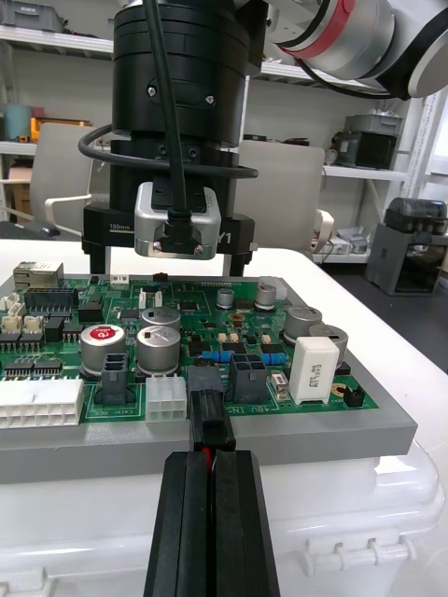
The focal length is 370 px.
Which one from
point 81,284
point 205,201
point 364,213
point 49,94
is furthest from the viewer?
point 364,213

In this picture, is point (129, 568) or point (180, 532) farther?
point (129, 568)

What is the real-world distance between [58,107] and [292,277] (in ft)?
7.58

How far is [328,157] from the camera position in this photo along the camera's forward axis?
2.83m

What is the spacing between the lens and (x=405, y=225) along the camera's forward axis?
8.291ft

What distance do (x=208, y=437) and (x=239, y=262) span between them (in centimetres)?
17.4

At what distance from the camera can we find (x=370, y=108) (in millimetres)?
2780

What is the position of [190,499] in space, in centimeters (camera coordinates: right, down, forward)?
(-0.7, 4.8, 8.6)

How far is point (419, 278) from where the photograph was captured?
2.71 metres

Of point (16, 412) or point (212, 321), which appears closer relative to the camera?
point (16, 412)

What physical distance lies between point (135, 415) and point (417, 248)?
2865 mm

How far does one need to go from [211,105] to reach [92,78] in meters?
2.57

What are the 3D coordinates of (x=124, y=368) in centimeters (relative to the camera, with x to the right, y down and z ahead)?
(-3.4, 2.6, 13.0)

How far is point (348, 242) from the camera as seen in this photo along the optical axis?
9.525ft

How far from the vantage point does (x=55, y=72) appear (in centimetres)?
224.1

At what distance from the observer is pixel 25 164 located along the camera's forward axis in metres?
2.17

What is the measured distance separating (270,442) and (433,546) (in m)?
0.21

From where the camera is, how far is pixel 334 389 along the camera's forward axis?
0.15 meters

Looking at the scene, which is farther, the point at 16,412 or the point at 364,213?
the point at 364,213

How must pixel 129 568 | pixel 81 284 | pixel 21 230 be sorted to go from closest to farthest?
pixel 129 568 < pixel 81 284 < pixel 21 230

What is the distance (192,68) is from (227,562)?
0.743ft

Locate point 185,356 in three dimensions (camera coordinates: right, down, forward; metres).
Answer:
(-0.016, 0.026, 0.162)

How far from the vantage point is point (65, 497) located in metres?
0.12
